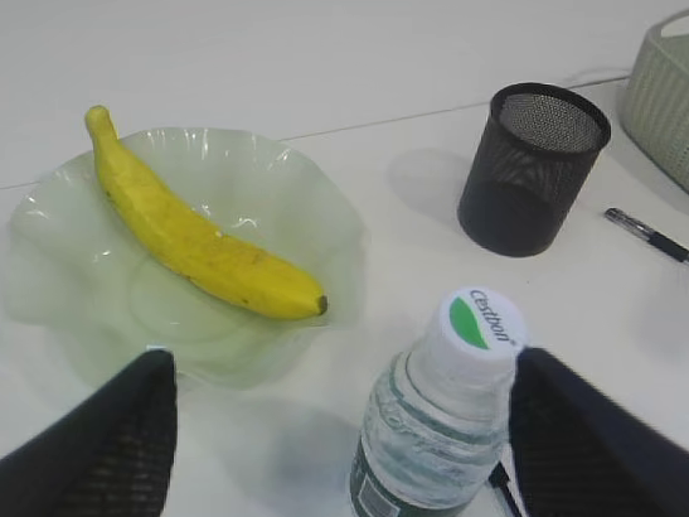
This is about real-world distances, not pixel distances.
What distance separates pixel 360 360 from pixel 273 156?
0.528 ft

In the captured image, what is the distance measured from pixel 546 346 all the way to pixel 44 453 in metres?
0.394

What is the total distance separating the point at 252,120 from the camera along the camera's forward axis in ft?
1.827

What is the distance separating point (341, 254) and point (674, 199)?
32.7cm

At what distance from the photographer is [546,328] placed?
1.449ft

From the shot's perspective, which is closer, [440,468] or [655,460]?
[655,460]

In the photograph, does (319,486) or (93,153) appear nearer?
(319,486)

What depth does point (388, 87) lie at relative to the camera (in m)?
0.613

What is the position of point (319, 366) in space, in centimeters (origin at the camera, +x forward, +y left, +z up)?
(40.2, 1.6, -6.9)

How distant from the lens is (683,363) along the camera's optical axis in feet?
1.429

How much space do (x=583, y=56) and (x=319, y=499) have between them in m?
0.571

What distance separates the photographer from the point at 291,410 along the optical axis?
380 millimetres

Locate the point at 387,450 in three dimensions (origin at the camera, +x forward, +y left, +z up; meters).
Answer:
(0.259, -0.017, -0.079)

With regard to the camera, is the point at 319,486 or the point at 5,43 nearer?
the point at 319,486

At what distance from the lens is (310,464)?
360mm

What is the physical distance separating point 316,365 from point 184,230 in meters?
0.127

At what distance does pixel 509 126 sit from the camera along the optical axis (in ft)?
1.520

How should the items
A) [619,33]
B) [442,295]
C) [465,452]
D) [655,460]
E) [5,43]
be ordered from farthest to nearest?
[619,33]
[5,43]
[442,295]
[465,452]
[655,460]

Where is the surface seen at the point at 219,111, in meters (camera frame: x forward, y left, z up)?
(0.560, 0.114, 0.134)

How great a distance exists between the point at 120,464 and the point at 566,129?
17.02 inches

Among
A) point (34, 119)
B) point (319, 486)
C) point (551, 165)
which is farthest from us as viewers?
point (34, 119)

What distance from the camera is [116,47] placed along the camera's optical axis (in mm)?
608

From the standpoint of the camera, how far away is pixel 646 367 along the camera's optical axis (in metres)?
0.431
